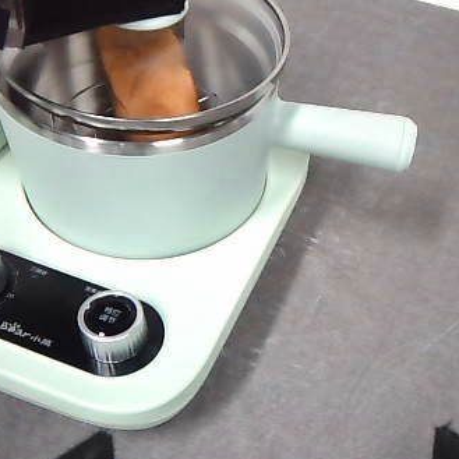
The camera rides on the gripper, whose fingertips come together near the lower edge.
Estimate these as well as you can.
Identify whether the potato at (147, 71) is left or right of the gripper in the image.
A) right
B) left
B
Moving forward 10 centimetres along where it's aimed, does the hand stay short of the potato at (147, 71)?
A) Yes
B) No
A
